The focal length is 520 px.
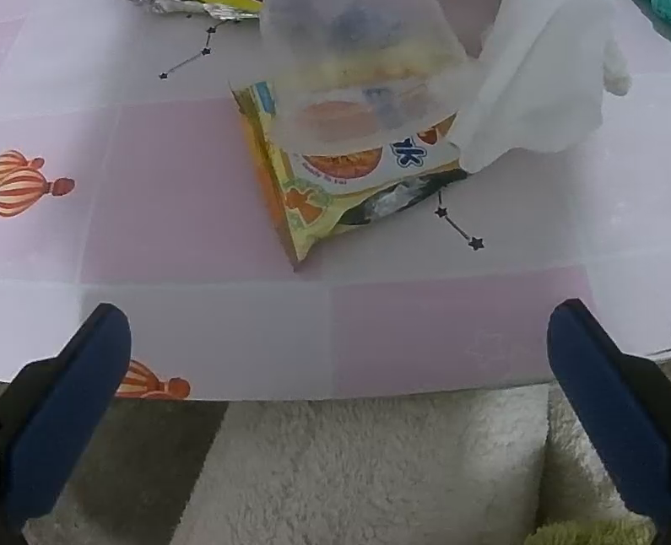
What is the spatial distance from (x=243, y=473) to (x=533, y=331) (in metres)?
0.125

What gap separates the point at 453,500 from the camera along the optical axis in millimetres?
186

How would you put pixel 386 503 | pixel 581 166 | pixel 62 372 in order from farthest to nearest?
pixel 581 166
pixel 386 503
pixel 62 372

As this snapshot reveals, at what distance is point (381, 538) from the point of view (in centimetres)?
18.0

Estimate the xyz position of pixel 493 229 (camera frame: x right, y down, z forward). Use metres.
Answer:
(0.063, -0.016, 0.200)

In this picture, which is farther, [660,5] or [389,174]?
[660,5]

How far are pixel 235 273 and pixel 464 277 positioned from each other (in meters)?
0.087

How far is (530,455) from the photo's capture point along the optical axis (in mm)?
194

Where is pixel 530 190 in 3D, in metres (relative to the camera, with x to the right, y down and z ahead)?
(0.082, -0.032, 0.206)

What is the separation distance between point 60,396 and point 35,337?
0.136 metres

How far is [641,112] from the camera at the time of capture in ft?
0.720

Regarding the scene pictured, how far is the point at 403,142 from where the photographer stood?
19.5 centimetres

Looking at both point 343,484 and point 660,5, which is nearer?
point 343,484

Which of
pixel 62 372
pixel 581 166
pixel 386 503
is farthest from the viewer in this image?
pixel 581 166

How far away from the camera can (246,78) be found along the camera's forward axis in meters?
0.239

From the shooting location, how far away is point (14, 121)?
0.242 m

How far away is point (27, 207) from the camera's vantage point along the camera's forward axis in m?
0.217

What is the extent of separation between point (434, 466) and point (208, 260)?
4.72 inches

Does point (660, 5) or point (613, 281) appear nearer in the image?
point (613, 281)

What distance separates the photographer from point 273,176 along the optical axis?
0.208m

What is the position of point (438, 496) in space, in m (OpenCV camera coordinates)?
(0.039, 0.089, 0.186)

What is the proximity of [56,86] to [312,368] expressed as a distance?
0.212m

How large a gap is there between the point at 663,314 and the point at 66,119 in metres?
0.297
